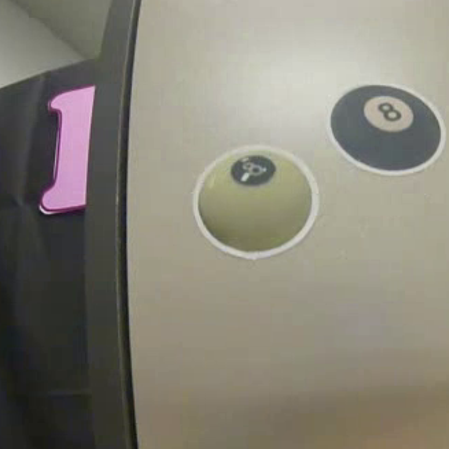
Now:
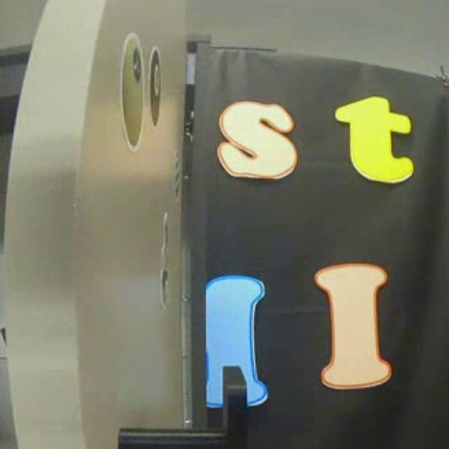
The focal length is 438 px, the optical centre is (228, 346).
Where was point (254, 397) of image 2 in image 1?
out of view
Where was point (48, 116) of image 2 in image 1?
moved
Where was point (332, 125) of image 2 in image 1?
out of view
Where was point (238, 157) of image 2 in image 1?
out of view
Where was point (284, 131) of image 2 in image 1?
out of view
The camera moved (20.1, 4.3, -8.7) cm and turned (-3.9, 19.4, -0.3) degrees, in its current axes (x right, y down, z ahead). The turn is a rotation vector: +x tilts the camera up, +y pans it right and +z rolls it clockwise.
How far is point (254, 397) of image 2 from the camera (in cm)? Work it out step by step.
Same point in image 1: out of view, so can't triangulate
Depth by eye ≈ 93.6 cm
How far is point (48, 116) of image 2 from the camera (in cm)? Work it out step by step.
Same point in image 1: it moved, so can't triangulate
Depth by eye ≈ 7.7 cm
